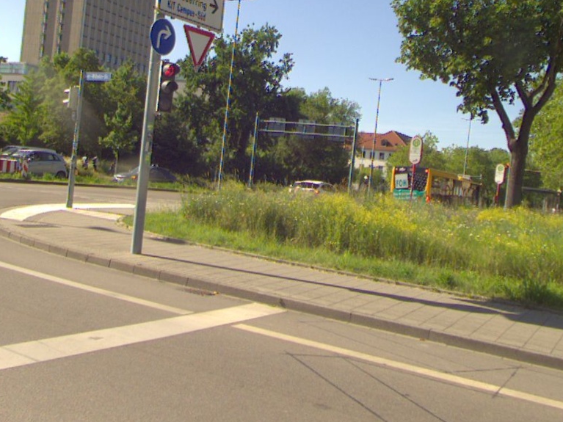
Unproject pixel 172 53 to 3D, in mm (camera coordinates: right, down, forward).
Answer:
(-1867, -2572, 12083)

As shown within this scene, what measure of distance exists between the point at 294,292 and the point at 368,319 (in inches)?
56.1

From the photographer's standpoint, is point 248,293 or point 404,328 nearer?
point 404,328

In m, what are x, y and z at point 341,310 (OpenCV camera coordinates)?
(0.76, 1.23, 9.50)

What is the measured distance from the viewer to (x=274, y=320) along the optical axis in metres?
8.73

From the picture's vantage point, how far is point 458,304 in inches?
430

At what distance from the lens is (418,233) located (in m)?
14.3

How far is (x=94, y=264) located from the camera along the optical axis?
11.3 metres

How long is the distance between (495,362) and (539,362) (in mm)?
555

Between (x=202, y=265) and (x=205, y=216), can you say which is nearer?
(x=202, y=265)

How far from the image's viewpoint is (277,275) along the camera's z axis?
11.7m

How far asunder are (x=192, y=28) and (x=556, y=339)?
728cm

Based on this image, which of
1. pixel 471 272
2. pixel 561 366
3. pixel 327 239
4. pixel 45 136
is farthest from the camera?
pixel 45 136

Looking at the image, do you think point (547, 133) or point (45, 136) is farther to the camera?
point (45, 136)

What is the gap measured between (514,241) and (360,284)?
4.71m

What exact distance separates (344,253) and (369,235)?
23.2 inches

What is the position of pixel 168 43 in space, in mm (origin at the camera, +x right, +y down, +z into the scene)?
(-1907, -2702, 11954)

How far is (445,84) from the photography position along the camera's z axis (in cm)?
2619

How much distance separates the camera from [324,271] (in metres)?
12.6

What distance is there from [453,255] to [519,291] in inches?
78.7

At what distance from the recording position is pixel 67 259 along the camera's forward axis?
1152 centimetres

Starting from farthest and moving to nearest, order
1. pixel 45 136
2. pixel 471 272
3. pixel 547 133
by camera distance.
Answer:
pixel 45 136 > pixel 547 133 > pixel 471 272

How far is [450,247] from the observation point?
1371cm
